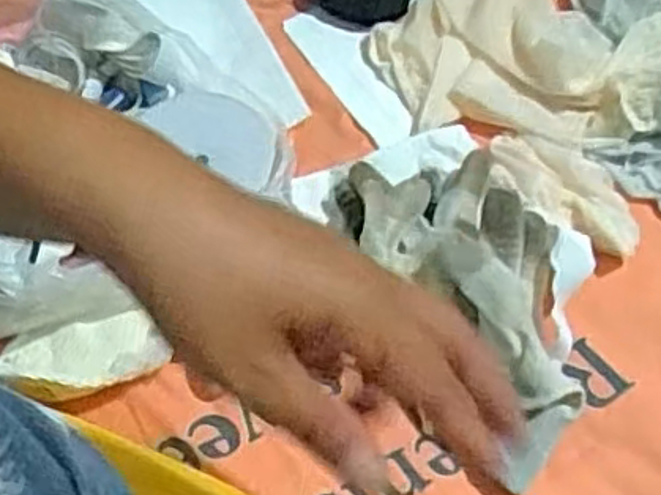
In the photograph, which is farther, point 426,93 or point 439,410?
point 426,93

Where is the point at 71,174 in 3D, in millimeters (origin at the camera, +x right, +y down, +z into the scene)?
(-85, -24, 300)

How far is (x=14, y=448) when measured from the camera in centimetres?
43.1

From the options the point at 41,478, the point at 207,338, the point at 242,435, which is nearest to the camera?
the point at 207,338

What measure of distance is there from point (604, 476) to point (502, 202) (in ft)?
0.562

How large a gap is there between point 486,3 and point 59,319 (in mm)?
385

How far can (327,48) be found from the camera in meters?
0.697

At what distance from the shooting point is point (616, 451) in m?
0.573

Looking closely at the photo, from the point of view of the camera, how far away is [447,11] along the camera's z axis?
690mm

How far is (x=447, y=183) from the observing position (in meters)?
0.621

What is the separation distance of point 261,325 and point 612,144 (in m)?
0.424

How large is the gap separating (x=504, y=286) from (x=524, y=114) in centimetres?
15.5

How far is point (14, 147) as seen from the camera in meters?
0.305

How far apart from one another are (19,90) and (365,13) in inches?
17.14

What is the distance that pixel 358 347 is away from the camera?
308 millimetres

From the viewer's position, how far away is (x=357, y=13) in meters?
0.712

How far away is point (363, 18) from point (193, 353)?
1.528 feet

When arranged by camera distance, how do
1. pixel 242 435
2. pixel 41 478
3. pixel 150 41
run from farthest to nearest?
pixel 150 41 → pixel 242 435 → pixel 41 478

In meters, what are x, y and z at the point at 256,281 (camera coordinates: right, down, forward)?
(-0.024, 0.011, 0.299)

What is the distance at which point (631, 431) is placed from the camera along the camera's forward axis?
22.68 inches

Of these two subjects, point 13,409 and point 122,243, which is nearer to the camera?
point 122,243

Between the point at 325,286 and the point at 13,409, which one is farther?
the point at 13,409

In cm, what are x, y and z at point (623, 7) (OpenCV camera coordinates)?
(21.5, -17.7, 68.2)
